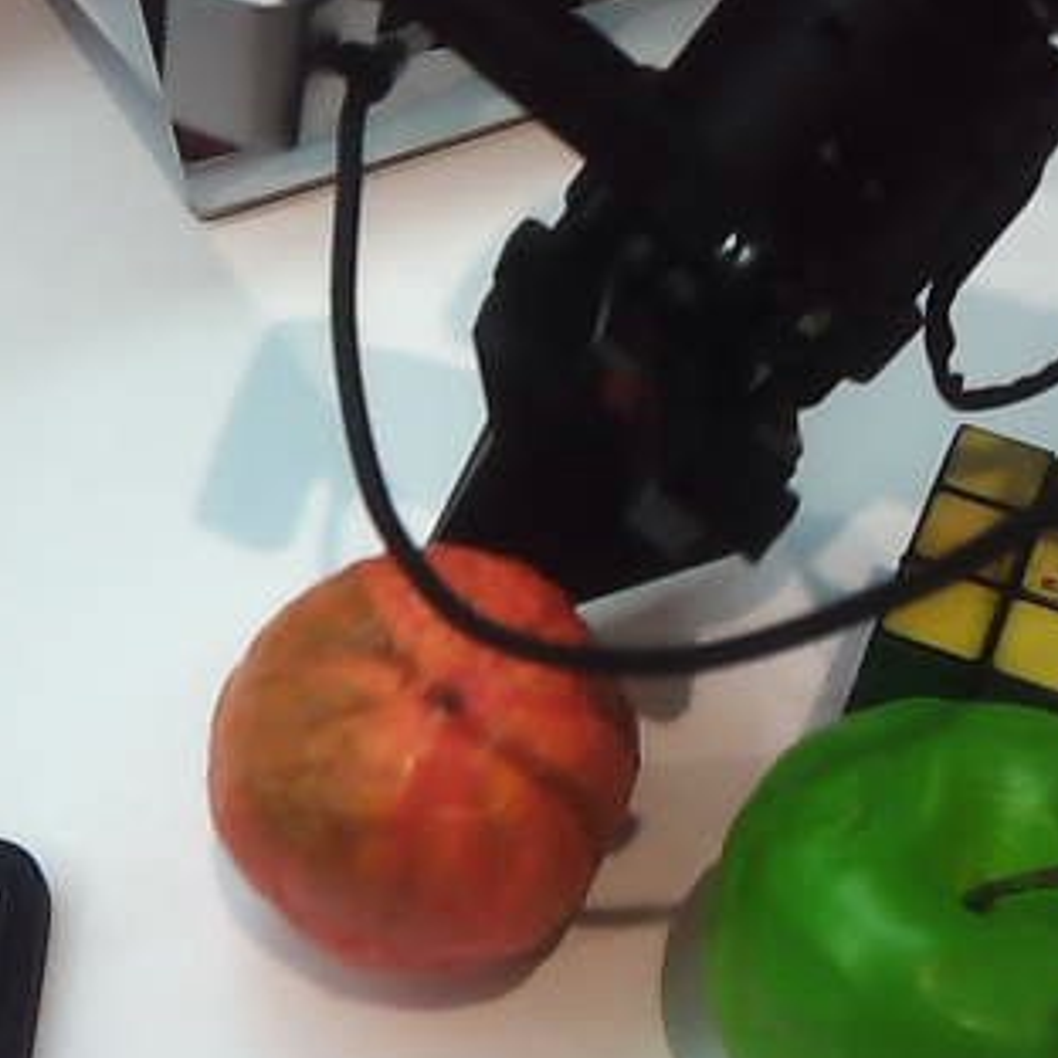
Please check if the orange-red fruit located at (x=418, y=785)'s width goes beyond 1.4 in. yes
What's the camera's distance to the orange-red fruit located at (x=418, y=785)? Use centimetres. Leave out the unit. 24.3
